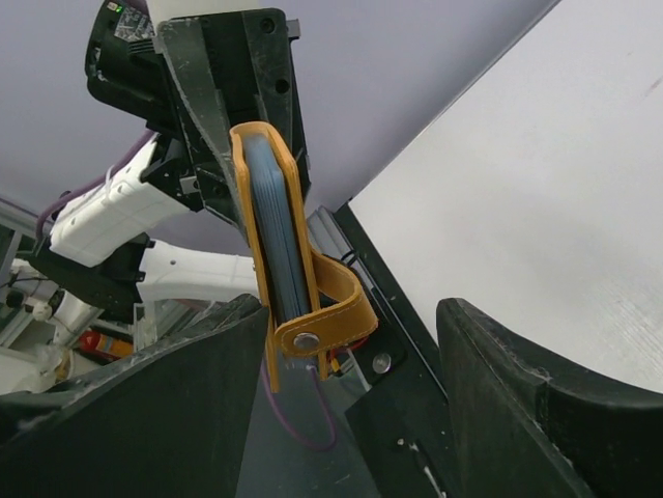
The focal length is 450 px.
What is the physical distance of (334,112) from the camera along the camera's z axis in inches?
30.62

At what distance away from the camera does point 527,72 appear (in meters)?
0.693

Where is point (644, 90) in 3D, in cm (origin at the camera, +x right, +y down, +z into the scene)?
(40.3, -20.3, 54.4)

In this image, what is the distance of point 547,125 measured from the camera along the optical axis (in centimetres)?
62.1

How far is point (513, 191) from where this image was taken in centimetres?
60.8

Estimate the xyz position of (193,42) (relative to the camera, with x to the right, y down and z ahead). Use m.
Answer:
(-0.069, -0.104, 0.228)

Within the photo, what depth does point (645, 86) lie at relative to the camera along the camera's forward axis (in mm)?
546

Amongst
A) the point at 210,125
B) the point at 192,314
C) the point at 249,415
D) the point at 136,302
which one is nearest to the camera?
the point at 249,415

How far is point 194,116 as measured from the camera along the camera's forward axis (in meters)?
0.226

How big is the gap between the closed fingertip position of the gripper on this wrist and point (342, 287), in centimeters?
2.5

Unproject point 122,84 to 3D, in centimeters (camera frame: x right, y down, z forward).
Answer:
(-13.5, -10.6, 29.5)

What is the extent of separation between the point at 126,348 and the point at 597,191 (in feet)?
9.195

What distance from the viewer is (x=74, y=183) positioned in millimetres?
686

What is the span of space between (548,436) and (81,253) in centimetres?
51.9

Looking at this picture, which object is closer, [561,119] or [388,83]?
[561,119]

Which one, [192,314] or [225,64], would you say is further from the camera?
[192,314]

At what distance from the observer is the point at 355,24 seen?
703mm

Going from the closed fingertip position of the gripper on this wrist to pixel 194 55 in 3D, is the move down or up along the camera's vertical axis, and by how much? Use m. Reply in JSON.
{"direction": "up", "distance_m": 0.115}

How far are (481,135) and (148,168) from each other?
0.512m

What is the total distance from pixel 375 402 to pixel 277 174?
50.0cm

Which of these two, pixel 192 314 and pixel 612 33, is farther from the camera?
pixel 192 314

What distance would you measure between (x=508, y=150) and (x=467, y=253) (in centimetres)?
17.2

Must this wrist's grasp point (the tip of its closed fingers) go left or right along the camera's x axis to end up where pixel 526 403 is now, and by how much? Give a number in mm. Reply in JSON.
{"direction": "right", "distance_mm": 26}

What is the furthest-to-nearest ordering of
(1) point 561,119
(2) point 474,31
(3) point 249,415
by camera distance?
1. (2) point 474,31
2. (1) point 561,119
3. (3) point 249,415

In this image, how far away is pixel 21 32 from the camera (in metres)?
0.569

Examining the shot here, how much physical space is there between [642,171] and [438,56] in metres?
0.414

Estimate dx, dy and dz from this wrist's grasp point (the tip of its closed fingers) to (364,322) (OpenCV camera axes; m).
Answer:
(0.006, 0.009, 0.014)
